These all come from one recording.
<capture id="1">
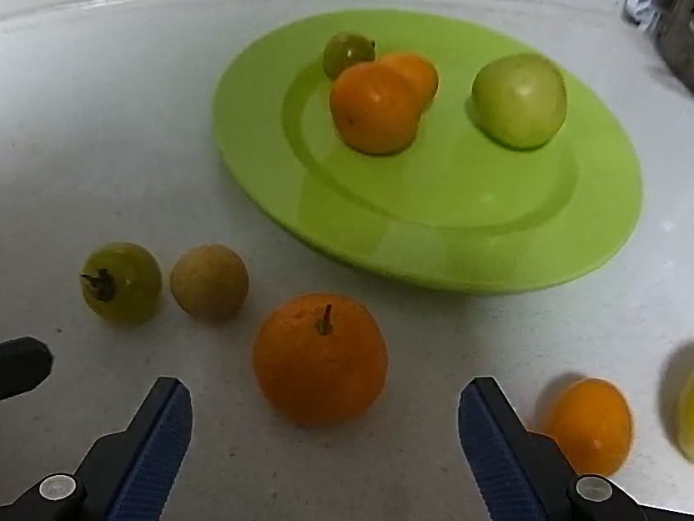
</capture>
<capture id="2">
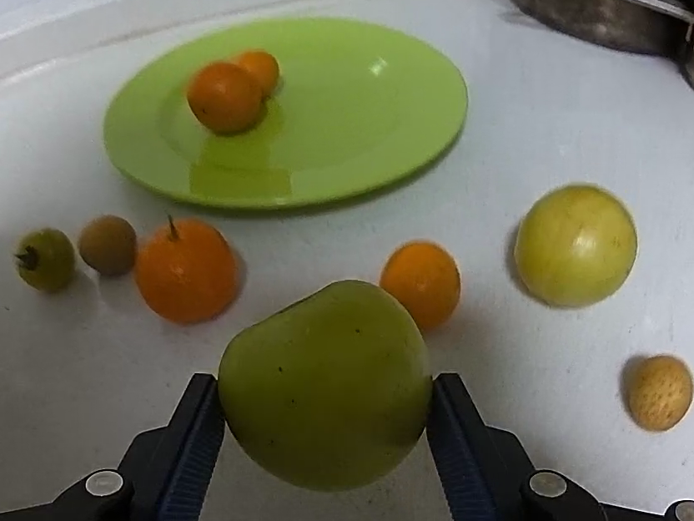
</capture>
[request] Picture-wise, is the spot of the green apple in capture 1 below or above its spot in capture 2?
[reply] Above.
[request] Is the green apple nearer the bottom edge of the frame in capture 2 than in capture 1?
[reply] Yes.
